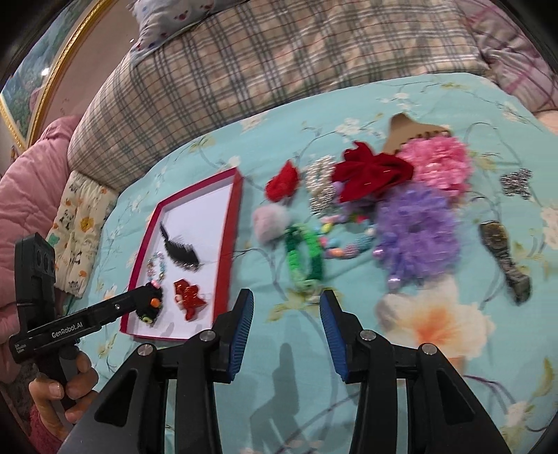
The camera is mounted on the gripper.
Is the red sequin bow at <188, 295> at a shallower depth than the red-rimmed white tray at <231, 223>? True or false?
true
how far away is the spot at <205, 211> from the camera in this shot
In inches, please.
Its depth is about 14.4 in.
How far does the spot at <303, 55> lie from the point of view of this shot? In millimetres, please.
Estimated at 343 mm.
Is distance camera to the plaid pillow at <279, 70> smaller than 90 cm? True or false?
true
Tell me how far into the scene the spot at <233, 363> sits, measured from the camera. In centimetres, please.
It's 6.8 cm away.
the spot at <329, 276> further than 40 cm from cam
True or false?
false
